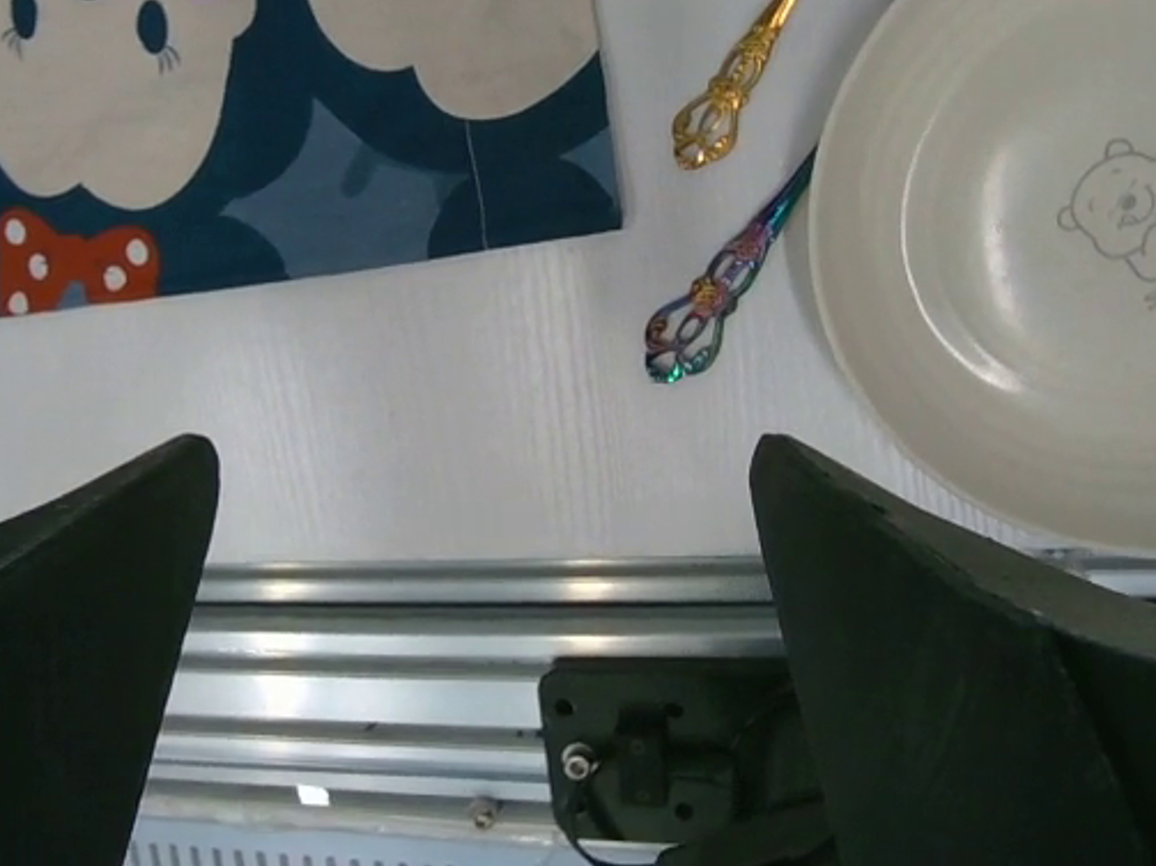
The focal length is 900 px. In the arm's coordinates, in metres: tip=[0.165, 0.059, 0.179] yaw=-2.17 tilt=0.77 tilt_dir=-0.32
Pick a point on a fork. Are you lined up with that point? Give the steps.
Fork: at (734, 260)
Where the gripper would land if it went straight down: (610, 318)
Offset right in the picture ≈ 0.041 m
Offset up in the picture ≈ 0.022 m
Picture right, in the arm's axes = (cos(yaw), sin(yaw)) = (cos(-2.17), sin(-2.17)) = (-0.564, -0.826)
Picture up, in the arm's axes = (-sin(yaw), cos(yaw)) = (0.826, -0.564)
Move = offset right * picture right + offset up * picture up = 0.041 * (-0.564, -0.826) + 0.022 * (0.826, -0.564) = (-0.005, -0.046) m
New position = tip + move = (0.165, 0.059) + (-0.005, -0.046) = (0.160, 0.013) m
Distance to move = sqrt((-0.005)^2 + (-0.046)^2) = 0.046 m
Lined up (within 0.02 m)? 0.046 >= 0.02, so no
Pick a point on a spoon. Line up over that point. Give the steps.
Spoon: at (780, 8)
Where the gripper would land if it went straight down: (610, 318)
Offset right in the picture ≈ 0.052 m
Offset up in the picture ≈ 0.102 m
Picture right, in the arm's axes = (cos(yaw), sin(yaw)) = (cos(-2.17), sin(-2.17)) = (-0.564, -0.826)
Picture up, in the arm's axes = (-sin(yaw), cos(yaw)) = (0.826, -0.564)
Move = offset right * picture right + offset up * picture up = 0.052 * (-0.564, -0.826) + 0.102 * (0.826, -0.564) = (0.055, -0.100) m
New position = tip + move = (0.165, 0.059) + (0.055, -0.100) = (0.220, -0.041) m
Distance to move = sqrt(0.055^2 + (-0.100)^2) = 0.114 m
Lined up before the move (within 0.02 m)? 0.114 >= 0.02, so no
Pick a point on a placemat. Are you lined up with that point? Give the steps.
Placemat: at (297, 203)
Where the gripper would land if it went straight down: (610, 318)
Offset right in the picture ≈ -0.116 m
Offset up in the picture ≈ 0.038 m
Picture right, in the arm's axes = (cos(yaw), sin(yaw)) = (cos(-2.17), sin(-2.17)) = (-0.564, -0.826)
Picture up, in the arm's axes = (-sin(yaw), cos(yaw)) = (0.826, -0.564)
Move = offset right * picture right + offset up * picture up = -0.116 * (-0.564, -0.826) + 0.038 * (0.826, -0.564) = (0.097, 0.074) m
New position = tip + move = (0.165, 0.059) + (0.097, 0.074) = (0.262, 0.133) m
Distance to move = sqrt(0.097^2 + 0.074^2) = 0.122 m
Lined up (within 0.02 m)? 0.122 >= 0.02, so no
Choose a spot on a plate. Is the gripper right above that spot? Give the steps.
Plate: at (1010, 341)
Where the gripper would land if it went straight down: (610, 318)
Offset right in the picture ≈ 0.126 m
Offset up in the picture ≈ -0.001 m
Picture right, in the arm's axes = (cos(yaw), sin(yaw)) = (cos(-2.17), sin(-2.17)) = (-0.564, -0.826)
Picture up, in the arm's axes = (-sin(yaw), cos(yaw)) = (0.826, -0.564)
Move = offset right * picture right + offset up * picture up = 0.126 * (-0.564, -0.826) + (-0.001) * (0.826, -0.564) = (-0.072, -0.104) m
New position = tip + move = (0.165, 0.059) + (-0.072, -0.104) = (0.093, -0.045) m
Distance to move = sqrt((-0.072)^2 + (-0.104)^2) = 0.126 m
Lined up (within 0.02 m)? 0.126 >= 0.02, so no
